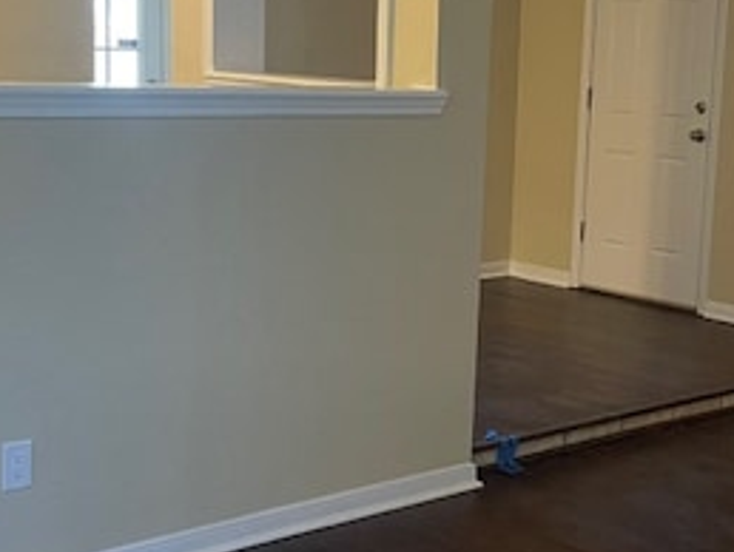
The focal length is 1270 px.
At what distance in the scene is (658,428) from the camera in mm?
4706

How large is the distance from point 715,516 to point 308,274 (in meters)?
1.46

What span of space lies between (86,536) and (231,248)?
834 mm

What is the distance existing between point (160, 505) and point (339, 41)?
133 inches

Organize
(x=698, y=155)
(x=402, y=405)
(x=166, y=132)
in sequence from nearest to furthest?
(x=166, y=132) < (x=402, y=405) < (x=698, y=155)

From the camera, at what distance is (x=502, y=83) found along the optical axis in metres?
7.01

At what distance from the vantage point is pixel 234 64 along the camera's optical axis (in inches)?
185

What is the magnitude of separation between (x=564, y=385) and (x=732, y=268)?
5.47ft

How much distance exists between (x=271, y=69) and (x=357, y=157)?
8.04 feet

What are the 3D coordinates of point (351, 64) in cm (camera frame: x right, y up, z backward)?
(-8, 106, -629)

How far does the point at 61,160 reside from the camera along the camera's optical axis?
309cm

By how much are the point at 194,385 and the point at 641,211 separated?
370 centimetres

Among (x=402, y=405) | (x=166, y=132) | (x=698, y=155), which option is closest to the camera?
(x=166, y=132)

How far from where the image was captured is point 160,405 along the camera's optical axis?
336 cm

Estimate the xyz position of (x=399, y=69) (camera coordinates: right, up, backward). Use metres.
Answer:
(0.10, 0.63, -3.85)

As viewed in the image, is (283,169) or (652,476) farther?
(652,476)

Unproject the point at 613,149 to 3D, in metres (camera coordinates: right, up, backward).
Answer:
(1.30, 0.67, -6.64)

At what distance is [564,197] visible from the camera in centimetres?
691

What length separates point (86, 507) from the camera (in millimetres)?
3267

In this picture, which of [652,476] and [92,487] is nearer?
[92,487]

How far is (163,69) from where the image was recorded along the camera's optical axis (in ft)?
19.5

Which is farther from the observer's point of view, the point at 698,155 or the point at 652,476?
the point at 698,155

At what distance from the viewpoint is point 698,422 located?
481cm
